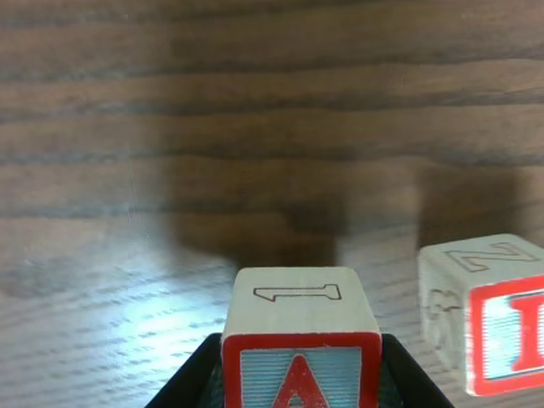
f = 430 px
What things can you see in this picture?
Two letter blocks, black gripper fingers, a wooden surface
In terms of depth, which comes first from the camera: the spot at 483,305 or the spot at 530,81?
The spot at 483,305.
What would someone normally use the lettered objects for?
They are usually toys for children to stack and learn letters with.
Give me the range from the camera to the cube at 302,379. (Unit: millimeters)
76 millimeters.
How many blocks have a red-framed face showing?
Two blocks
